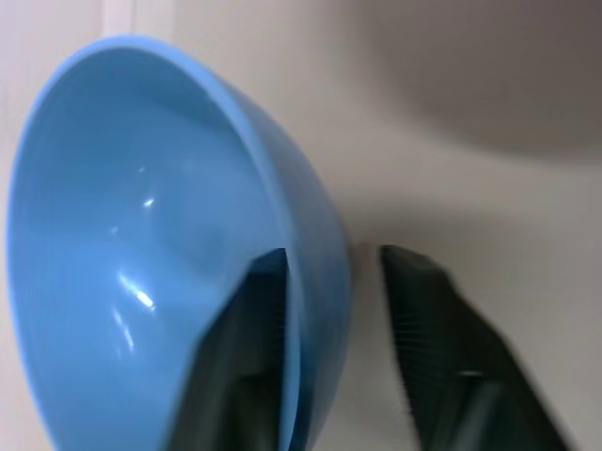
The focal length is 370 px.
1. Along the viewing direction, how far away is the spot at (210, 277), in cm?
roughly 15cm
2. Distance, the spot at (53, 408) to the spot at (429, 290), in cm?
roughly 15cm
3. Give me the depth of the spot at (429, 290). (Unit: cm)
roughly 8cm
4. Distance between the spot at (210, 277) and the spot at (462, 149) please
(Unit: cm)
roughly 10cm
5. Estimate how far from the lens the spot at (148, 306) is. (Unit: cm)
roughly 16cm
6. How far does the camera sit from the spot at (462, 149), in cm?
roughly 10cm
